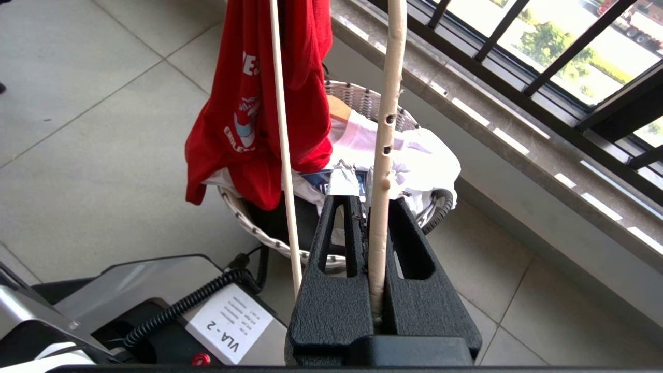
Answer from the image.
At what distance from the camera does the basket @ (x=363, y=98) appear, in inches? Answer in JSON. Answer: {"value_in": 26.0}
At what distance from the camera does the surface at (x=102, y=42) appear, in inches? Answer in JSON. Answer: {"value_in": 39.2}
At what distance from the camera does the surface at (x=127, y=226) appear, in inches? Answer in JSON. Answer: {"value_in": 32.0}
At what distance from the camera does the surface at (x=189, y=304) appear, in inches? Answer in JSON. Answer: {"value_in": 20.8}
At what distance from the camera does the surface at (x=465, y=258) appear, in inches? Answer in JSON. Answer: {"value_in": 35.9}
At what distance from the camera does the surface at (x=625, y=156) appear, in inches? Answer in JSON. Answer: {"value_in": 27.6}
